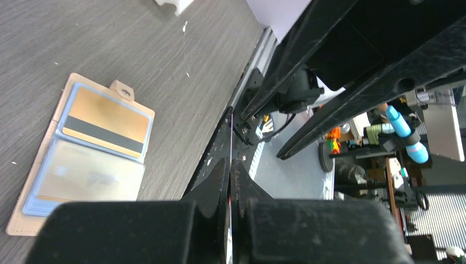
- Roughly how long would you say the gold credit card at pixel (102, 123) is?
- around 8.4 centimeters
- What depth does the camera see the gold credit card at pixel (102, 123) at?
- around 25.7 centimeters
